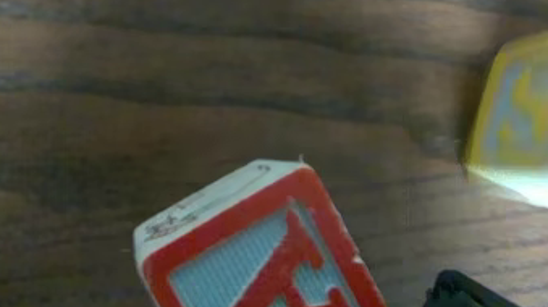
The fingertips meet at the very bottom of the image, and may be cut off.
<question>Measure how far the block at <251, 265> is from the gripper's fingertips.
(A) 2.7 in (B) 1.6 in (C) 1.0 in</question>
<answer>C</answer>
